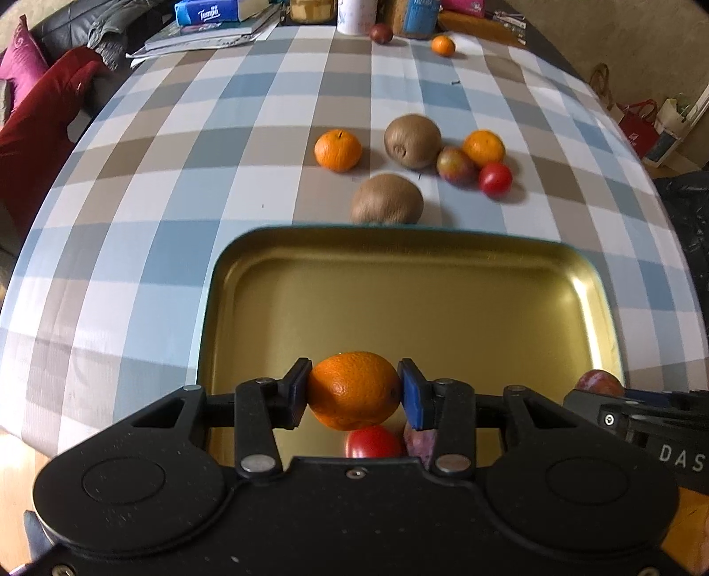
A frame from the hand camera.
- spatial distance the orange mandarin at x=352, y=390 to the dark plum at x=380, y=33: 0.53 m.
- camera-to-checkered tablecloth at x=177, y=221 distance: 0.27 m.
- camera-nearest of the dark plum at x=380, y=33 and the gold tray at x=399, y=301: The gold tray.
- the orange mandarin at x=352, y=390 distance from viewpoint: 0.13 m.
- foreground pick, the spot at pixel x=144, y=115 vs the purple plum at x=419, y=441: The purple plum at x=419, y=441.
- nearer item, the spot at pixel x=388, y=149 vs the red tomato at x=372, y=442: The red tomato at x=372, y=442.
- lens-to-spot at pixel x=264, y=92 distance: 0.35 m.
